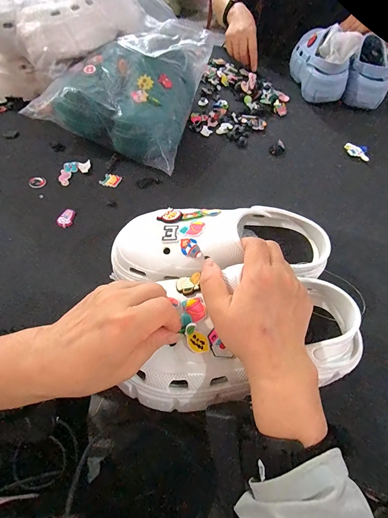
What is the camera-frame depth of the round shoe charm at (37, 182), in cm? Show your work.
Opposite edges: (28, 183), (46, 183)
Physical span parallel to the image plane ~ 3.1 cm
Span in pixels = 46 - 28 = 18 px
Focal length ~ 270 px
Depth = focal length * physical span / span in pixels = 270 * 3.1 / 18 = 46.5 cm
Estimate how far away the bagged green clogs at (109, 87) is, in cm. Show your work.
Opposite edges: (22, 109), (173, 172)
Physical span parallel to the image plane ~ 32.3 cm
Span in pixels = sqrt((173 - 22)**2 + (172 - 109)**2) = 164 px
Depth = focal length * physical span / span in pixels = 270 * 32.3 / 164 = 53.2 cm
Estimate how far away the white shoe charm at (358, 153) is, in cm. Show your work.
Opposite edges: (343, 147), (369, 157)
Physical span parallel to the image plane ~ 5.8 cm
Span in pixels = sqrt((369 - 343)**2 + (157 - 147)**2) = 28 px
Depth = focal length * physical span / span in pixels = 270 * 5.8 / 28 = 55.9 cm
